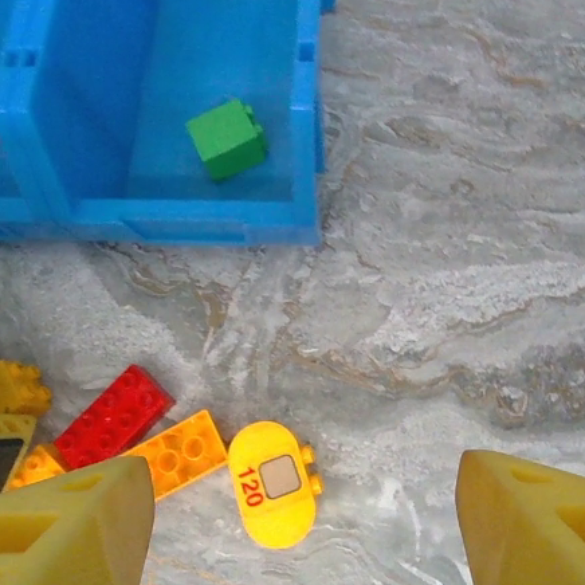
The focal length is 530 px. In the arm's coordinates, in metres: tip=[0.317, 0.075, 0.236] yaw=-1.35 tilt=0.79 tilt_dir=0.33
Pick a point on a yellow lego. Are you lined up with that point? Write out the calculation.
Yellow lego: at (275, 487)
Spot straight below the gripper: (346, 470)
Offset right in the image ≈ -0.036 m
Offset up in the image ≈ -0.007 m
Image right, in the arm's axes = (cos(yaw), sin(yaw)) = (cos(-1.35), sin(-1.35)) = (0.219, -0.976)
Image up, in the arm's axes = (-sin(yaw), cos(yaw)) = (0.976, 0.219)
Move = offset right · image right + offset up · image up = -0.036 · (0.219, -0.976) + (-0.007) · (0.976, 0.219) = (-0.015, 0.034) m
Goal = tip + move = (0.317, 0.075) + (-0.015, 0.034) = (0.302, 0.109) m
Distance to move = √((-0.015)² + 0.034²) = 0.037 m
Lined up (within 0.02 m)? 0.037 ≥ 0.02, so no
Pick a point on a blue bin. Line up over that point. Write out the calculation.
Blue bin: at (97, 52)
Spot straight below the gripper: (346, 470)
Offset right in the image ≈ -0.139 m
Offset up in the image ≈ 0.243 m
Image right, in the arm's axes = (cos(yaw), sin(yaw)) = (cos(-1.35), sin(-1.35)) = (0.219, -0.976)
Image up, in the arm's axes = (-sin(yaw), cos(yaw)) = (0.976, 0.219)
Move = offset right · image right + offset up · image up = -0.139 · (0.219, -0.976) + 0.243 · (0.976, 0.219) = (0.207, 0.189) m
Goal = tip + move = (0.317, 0.075) + (0.207, 0.189) = (0.524, 0.264) m
Distance to move = √(0.207² + 0.189²) = 0.280 m
Lined up already (within 0.02 m)? 0.280 ≥ 0.02, so no
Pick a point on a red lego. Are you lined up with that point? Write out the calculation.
Red lego: at (134, 401)
Spot straight below the gripper: (346, 470)
Offset right in the image ≈ -0.120 m
Offset up in the image ≈ 0.039 m
Image right, in the arm's axes = (cos(yaw), sin(yaw)) = (cos(-1.35), sin(-1.35)) = (0.219, -0.976)
Image up, in the arm's axes = (-sin(yaw), cos(yaw)) = (0.976, 0.219)
Move = offset right · image right + offset up · image up = -0.120 · (0.219, -0.976) + 0.039 · (0.976, 0.219) = (0.012, 0.126) m
Goal = tip + move = (0.317, 0.075) + (0.012, 0.126) = (0.329, 0.201) m
Distance to move = √(0.012² + 0.126²) = 0.127 m
Lined up (within 0.02 m)? 0.127 ≥ 0.02, so no
